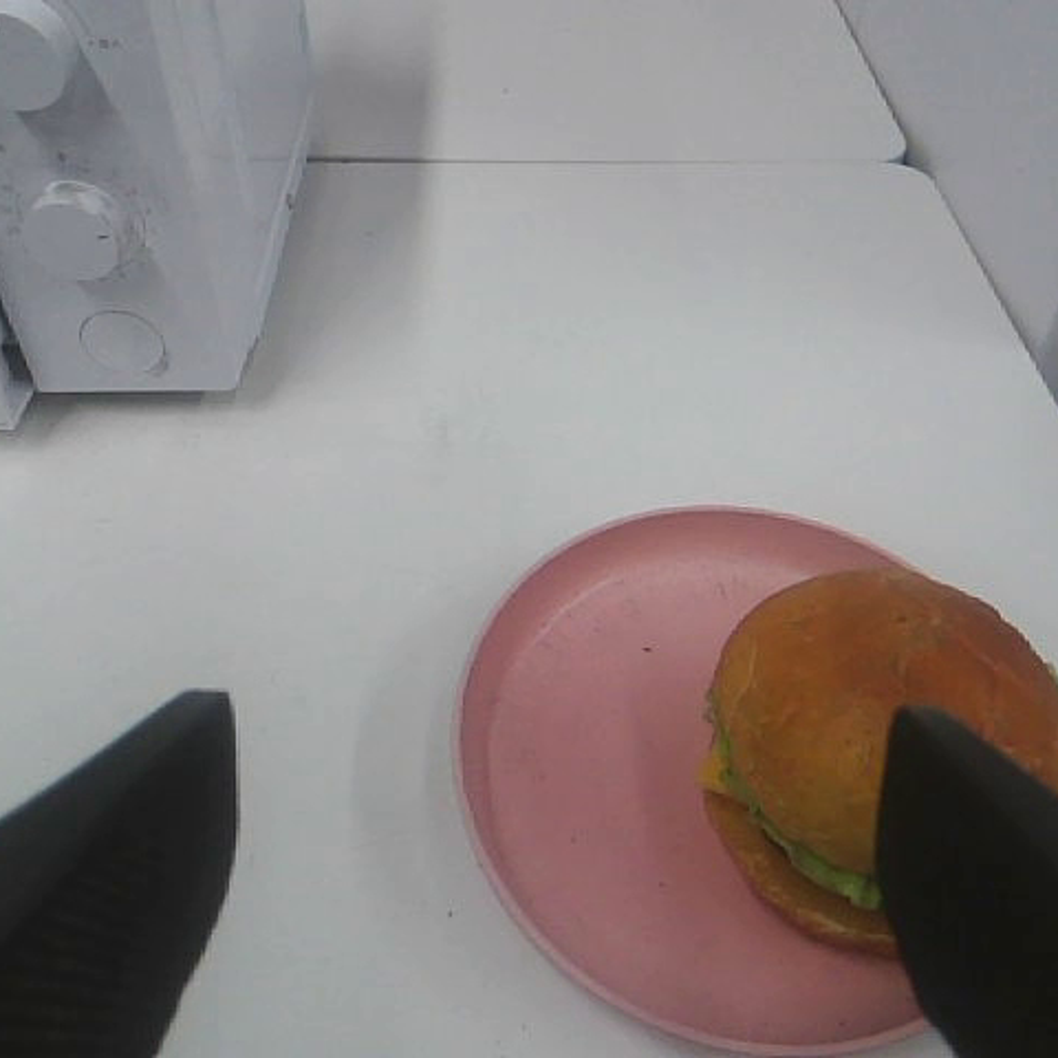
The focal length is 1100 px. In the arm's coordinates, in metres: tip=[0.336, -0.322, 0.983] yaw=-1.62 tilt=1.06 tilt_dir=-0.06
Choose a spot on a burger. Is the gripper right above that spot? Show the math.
Burger: at (825, 706)
Where the gripper would land: below the picture
Gap right in the picture ~ 0.078 m
Gap up in the picture ~ 0.094 m
Picture right, in the arm's axes = (cos(yaw), sin(yaw)) = (cos(-1.62), sin(-1.62)) = (-0.049, -0.999)
Picture up, in the arm's axes = (-sin(yaw), cos(yaw)) = (0.999, -0.049)
Move = gap right * picture right + gap up * picture up = 0.078 * (-0.049, -0.999) + 0.094 * (0.999, -0.049) = (0.090, -0.083) m
Target = tip + move = (0.336, -0.322) + (0.090, -0.083) = (0.426, -0.405) m
Length of the move = sqrt(0.090**2 + (-0.083)**2) = 0.122 m
Lined up (within 0.02 m)? 0.122 >= 0.02, so no
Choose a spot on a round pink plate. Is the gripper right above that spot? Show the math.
Round pink plate: at (594, 752)
Where the gripper would land: below the picture
Gap right in the picture ~ 0.022 m
Gap up in the picture ~ 0.126 m
Picture right, in the arm's axes = (cos(yaw), sin(yaw)) = (cos(-1.62), sin(-1.62)) = (-0.049, -0.999)
Picture up, in the arm's axes = (-sin(yaw), cos(yaw)) = (0.999, -0.049)
Move = gap right * picture right + gap up * picture up = 0.022 * (-0.049, -0.999) + 0.126 * (0.999, -0.049) = (0.125, -0.028) m
Target = tip + move = (0.336, -0.322) + (0.125, -0.028) = (0.461, -0.350) m
Length of the move = sqrt(0.125**2 + (-0.028)**2) = 0.128 m
Lined up (within 0.02 m)? 0.128 >= 0.02, so no
